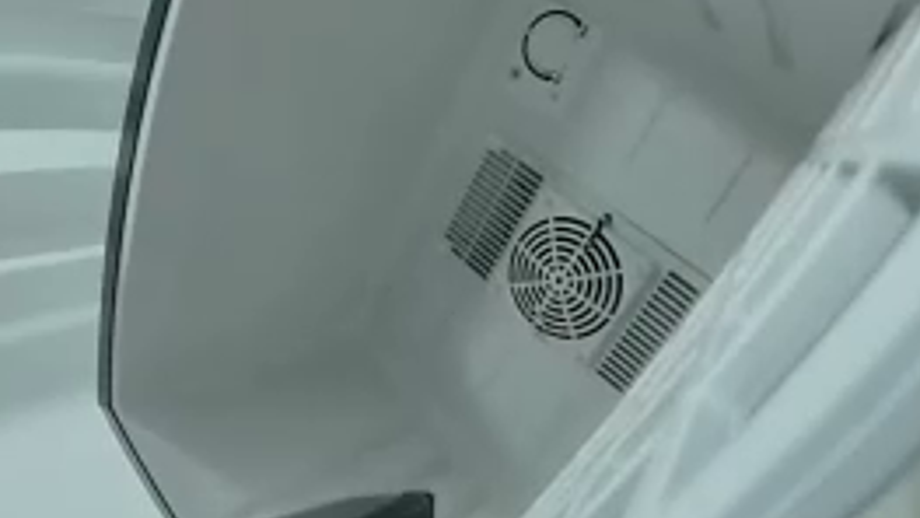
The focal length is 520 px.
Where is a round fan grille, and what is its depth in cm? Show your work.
Location: (564, 267)
Endpoints: (564, 218), (564, 337)
Span in pixels = 337 - 218 = 119 px
Actual span ≈ 7.9 cm
Depth = focal length * actual span / span in pixels = 520 * 7.9 / 119 = 34.5 cm
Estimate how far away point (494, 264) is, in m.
0.369
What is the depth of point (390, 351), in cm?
43.0
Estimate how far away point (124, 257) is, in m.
0.238
